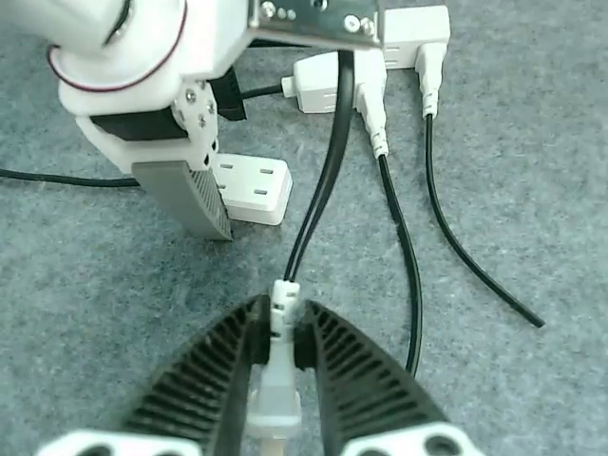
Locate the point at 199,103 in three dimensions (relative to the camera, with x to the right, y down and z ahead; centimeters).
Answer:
(-4.0, -4.4, 14.9)

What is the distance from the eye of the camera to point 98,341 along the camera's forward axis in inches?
8.04

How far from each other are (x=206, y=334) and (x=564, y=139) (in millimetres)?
216

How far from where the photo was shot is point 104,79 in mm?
131

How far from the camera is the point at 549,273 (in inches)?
7.98

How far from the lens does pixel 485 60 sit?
25.4 cm

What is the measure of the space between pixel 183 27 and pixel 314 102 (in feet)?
0.366

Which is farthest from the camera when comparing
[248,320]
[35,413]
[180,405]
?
[35,413]

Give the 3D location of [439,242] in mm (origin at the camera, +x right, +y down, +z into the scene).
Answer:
(62, 7, 212)

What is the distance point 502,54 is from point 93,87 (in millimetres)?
225

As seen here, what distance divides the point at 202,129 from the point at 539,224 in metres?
0.165

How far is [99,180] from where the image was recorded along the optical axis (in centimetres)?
23.6

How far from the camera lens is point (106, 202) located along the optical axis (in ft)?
0.763

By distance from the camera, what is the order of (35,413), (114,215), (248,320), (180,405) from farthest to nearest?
1. (114,215)
2. (35,413)
3. (248,320)
4. (180,405)

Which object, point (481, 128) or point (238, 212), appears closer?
point (238, 212)

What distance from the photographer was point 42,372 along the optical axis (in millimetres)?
200

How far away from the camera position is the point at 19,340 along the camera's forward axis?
0.207 meters

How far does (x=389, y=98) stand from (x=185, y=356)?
0.648 ft

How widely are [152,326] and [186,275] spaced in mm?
28

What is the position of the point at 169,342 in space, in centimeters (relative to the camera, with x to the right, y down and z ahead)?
(-6.8, 5.3, 20.2)

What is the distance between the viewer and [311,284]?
208 millimetres

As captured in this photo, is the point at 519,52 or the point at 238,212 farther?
the point at 519,52

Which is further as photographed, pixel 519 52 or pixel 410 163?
pixel 519 52
